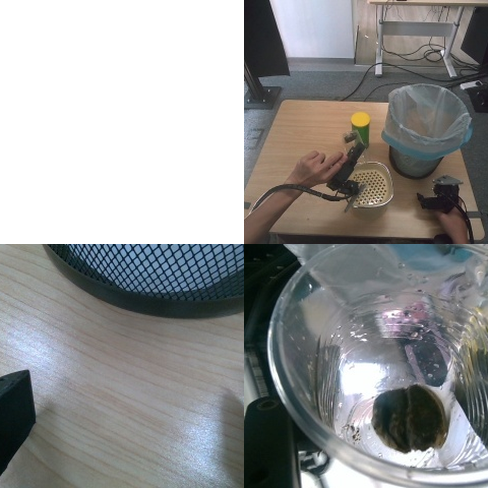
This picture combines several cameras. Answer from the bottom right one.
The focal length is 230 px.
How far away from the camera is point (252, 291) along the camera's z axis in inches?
32.68

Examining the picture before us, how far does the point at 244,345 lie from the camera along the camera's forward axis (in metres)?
0.88

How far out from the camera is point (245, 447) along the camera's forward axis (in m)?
0.06

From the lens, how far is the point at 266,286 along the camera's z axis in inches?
32.30

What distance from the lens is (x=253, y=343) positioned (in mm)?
874

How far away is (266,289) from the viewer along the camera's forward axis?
0.82 metres

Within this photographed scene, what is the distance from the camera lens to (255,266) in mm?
810

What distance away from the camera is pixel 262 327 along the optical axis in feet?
2.81

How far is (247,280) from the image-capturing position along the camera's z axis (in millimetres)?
823
